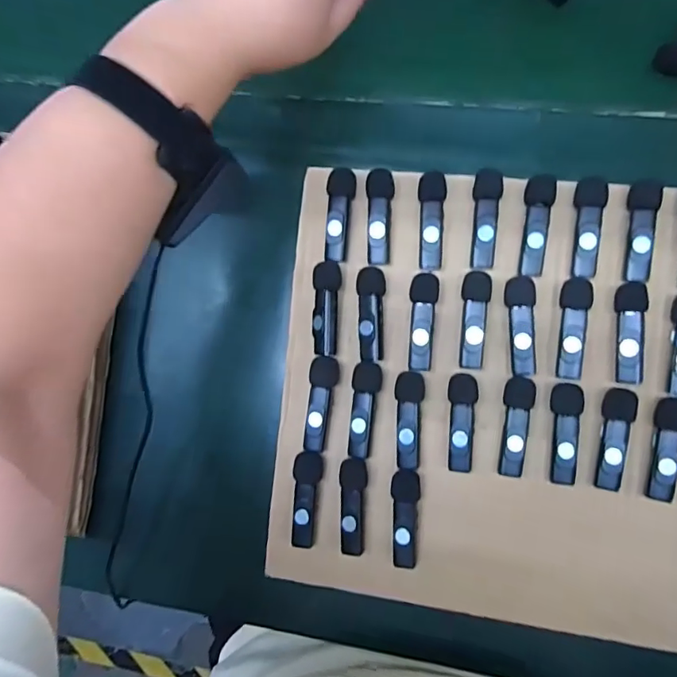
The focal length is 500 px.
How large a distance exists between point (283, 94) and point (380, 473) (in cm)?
30.4

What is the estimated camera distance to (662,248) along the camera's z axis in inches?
12.73

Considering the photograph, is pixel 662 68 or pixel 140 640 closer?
pixel 662 68

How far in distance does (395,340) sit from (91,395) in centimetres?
24.1

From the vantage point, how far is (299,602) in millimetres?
386

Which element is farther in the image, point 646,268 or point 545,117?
point 545,117

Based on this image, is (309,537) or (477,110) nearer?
(309,537)

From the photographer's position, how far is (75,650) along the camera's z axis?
1103 mm

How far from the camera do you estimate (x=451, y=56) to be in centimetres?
41.1

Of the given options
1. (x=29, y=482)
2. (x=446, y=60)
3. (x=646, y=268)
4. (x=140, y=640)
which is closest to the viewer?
(x=29, y=482)

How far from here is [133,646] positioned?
1113mm

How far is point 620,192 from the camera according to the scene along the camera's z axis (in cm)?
32.3

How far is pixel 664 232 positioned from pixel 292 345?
0.261 metres

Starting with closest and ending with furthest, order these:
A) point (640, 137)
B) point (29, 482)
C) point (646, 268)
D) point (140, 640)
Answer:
point (29, 482)
point (646, 268)
point (640, 137)
point (140, 640)

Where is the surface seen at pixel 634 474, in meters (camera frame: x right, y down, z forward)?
(0.192, 0.088, 0.314)

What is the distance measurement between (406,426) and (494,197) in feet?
0.533

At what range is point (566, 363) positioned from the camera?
319mm

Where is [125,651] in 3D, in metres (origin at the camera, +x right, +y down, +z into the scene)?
(-0.475, 0.700, 1.111)

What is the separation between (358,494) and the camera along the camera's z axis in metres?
0.337

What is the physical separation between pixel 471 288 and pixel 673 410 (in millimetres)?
146

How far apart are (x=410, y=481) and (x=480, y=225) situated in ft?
0.579

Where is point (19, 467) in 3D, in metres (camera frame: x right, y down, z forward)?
(-0.133, 0.054, 0.213)

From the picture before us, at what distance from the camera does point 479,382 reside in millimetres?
334
